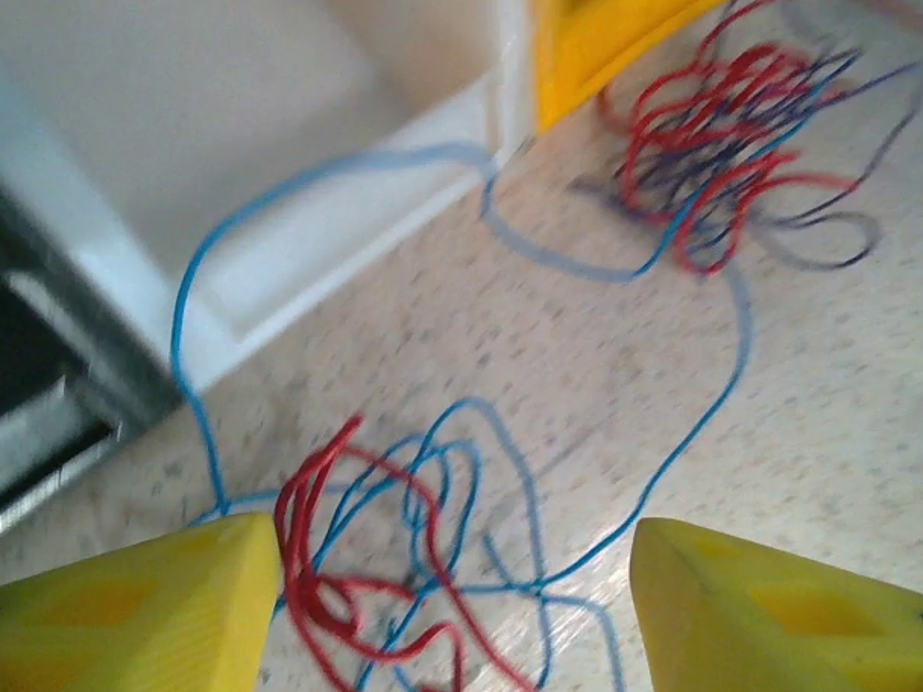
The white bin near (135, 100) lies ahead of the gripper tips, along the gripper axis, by 11 centimeters.
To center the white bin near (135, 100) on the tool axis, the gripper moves 9 centimeters to the left and 6 centimeters up.
